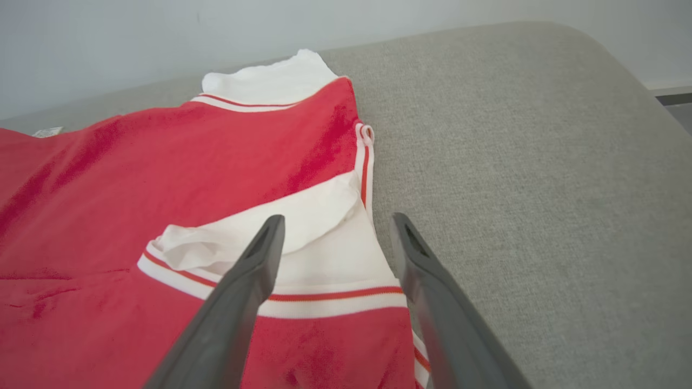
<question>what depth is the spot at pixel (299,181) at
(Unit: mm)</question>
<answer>I'd estimate 191 mm.</answer>
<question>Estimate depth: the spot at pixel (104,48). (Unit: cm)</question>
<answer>Somewhere near 41.7 cm.</answer>
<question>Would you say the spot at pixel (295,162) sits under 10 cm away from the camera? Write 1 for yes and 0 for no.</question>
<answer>0</answer>
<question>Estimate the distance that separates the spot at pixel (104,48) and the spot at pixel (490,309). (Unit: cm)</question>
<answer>It comes to 65.0 cm.</answer>
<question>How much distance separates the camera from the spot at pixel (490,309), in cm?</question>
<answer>Around 14.6 cm.</answer>
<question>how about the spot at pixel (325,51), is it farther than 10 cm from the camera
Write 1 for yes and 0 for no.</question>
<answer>1</answer>
